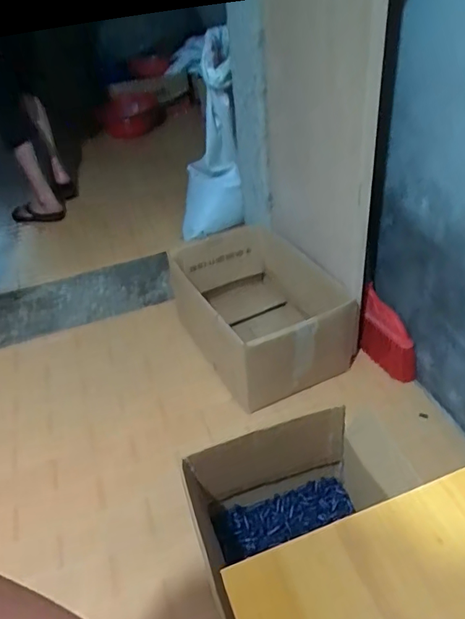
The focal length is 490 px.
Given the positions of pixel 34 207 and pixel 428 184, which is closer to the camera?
pixel 428 184

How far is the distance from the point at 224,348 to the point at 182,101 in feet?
6.698

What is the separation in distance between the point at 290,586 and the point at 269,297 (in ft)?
3.421

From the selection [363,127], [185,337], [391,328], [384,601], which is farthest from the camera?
[185,337]

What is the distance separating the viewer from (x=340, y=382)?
110.8 centimetres

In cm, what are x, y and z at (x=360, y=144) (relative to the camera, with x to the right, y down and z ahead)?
(24.0, -31.0, 91.1)

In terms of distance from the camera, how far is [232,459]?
777 mm

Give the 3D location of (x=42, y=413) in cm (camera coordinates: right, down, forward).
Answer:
(-49.9, 27.4, 127.5)

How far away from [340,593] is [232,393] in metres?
0.795

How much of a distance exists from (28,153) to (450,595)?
1.870 meters

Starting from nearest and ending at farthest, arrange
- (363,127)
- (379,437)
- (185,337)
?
(363,127) → (379,437) → (185,337)

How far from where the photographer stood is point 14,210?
79.06 inches

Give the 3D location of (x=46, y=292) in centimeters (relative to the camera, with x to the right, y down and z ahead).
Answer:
(-56.6, -5.2, 147.3)

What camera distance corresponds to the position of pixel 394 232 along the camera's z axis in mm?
1011

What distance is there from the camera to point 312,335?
102.7 cm

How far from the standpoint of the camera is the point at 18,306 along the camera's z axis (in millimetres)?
1456

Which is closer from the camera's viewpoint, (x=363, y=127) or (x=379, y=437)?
(x=363, y=127)

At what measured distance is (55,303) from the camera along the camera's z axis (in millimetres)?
1507

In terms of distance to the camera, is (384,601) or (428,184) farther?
(428,184)

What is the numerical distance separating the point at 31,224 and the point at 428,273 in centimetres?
169.0

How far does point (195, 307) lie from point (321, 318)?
0.364 meters

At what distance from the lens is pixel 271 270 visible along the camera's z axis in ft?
4.401

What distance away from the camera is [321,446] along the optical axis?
81.5cm
